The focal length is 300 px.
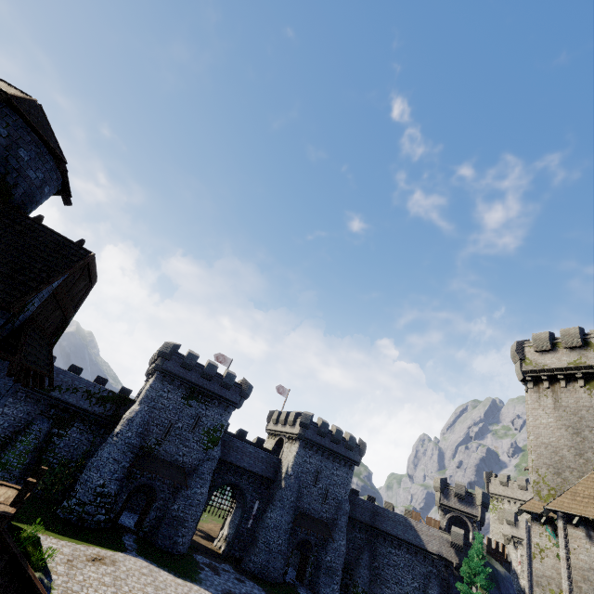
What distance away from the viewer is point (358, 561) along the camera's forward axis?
3931 cm

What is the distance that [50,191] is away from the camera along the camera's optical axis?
12594mm

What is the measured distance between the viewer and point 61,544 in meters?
20.3

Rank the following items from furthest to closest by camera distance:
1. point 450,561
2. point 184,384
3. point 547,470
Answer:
point 450,561, point 184,384, point 547,470

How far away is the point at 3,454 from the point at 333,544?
118ft

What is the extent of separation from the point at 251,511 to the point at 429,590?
2294cm

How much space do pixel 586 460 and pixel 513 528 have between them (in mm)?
37796

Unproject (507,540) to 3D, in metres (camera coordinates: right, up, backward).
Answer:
(34.42, -39.89, -48.62)

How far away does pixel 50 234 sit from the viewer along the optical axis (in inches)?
415

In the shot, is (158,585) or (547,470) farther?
(547,470)

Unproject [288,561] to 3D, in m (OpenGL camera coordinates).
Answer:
(-1.00, -29.92, -33.66)

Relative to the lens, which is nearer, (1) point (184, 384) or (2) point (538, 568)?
(2) point (538, 568)

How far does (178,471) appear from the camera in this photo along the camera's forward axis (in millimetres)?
30484

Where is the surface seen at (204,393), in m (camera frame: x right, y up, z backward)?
(-10.68, -11.11, -34.34)

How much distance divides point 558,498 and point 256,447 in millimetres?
33002

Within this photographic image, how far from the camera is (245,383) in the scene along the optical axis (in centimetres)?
3653

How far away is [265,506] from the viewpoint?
3706 centimetres

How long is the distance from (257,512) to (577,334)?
38829 millimetres

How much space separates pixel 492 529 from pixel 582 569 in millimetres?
47371

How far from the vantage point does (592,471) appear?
19.9 meters

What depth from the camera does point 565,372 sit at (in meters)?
25.1

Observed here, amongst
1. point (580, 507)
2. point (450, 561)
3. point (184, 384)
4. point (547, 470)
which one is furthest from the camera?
point (450, 561)

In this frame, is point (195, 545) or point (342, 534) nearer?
point (195, 545)
